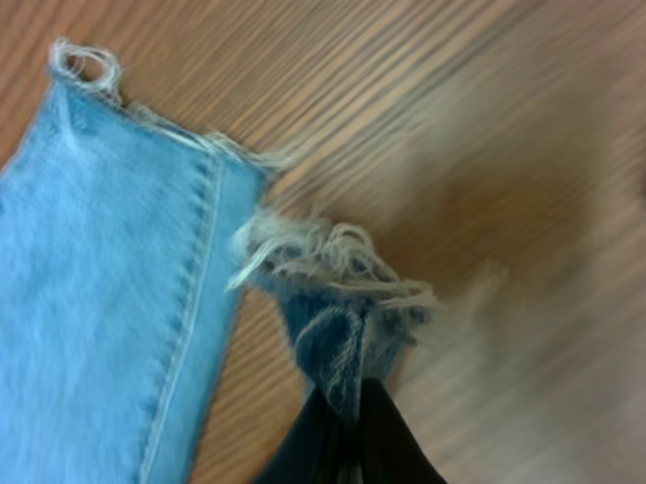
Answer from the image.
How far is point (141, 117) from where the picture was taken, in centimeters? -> 20 cm
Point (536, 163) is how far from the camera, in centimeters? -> 16 cm
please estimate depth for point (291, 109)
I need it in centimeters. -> 18 cm
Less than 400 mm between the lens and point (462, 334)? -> yes
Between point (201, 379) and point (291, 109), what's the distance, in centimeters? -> 14 cm
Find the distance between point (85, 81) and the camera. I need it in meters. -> 0.21 m
